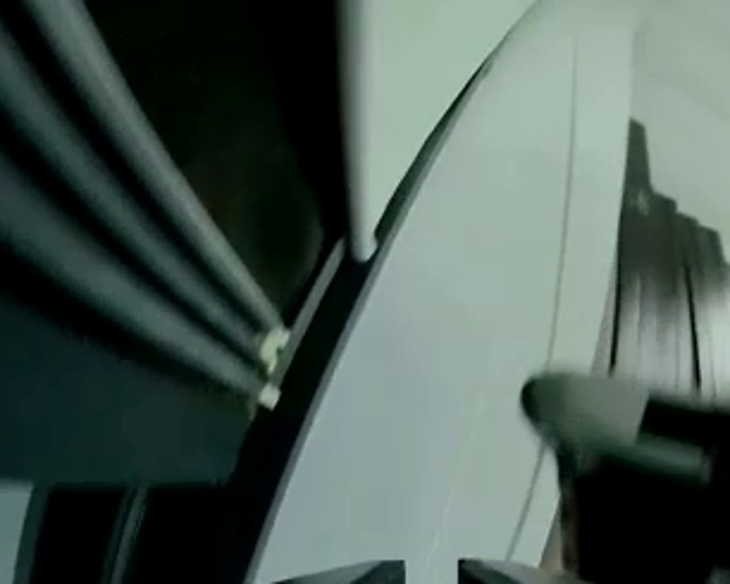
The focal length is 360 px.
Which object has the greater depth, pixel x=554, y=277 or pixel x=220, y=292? pixel x=554, y=277
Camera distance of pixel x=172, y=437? 19.7 cm
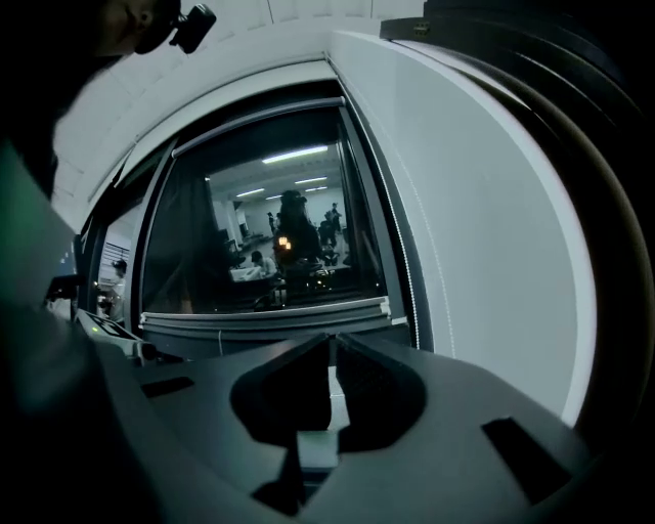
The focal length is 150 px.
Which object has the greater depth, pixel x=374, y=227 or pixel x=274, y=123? pixel x=274, y=123
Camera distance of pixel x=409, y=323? 28.5 cm
